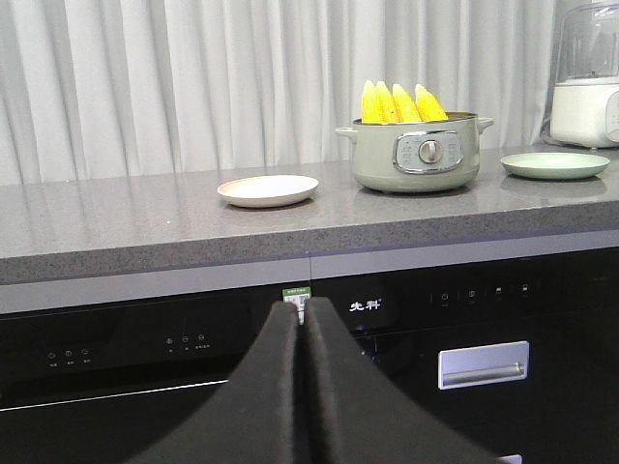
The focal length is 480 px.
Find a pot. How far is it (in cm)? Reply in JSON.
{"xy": [398, 157], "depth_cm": 84.3}
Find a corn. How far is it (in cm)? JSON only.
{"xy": [430, 110], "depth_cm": 97.6}
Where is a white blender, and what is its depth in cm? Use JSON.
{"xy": [585, 101], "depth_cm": 122.4}
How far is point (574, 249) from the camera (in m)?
0.806
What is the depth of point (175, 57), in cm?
123.4
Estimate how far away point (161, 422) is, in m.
0.781
